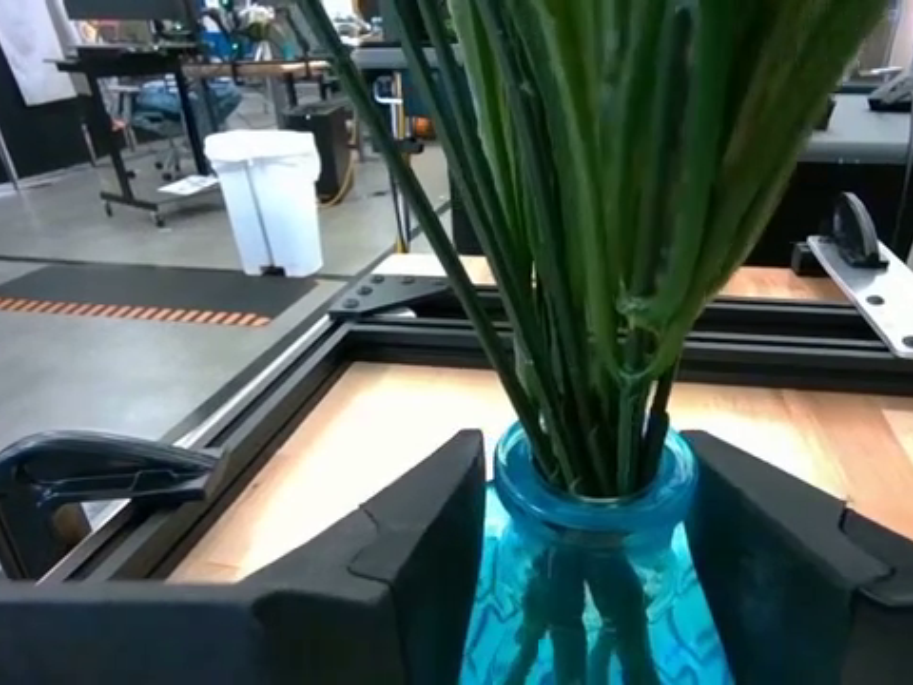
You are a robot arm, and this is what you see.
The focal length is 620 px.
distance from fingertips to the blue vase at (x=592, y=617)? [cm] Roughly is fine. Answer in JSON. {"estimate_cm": 3}
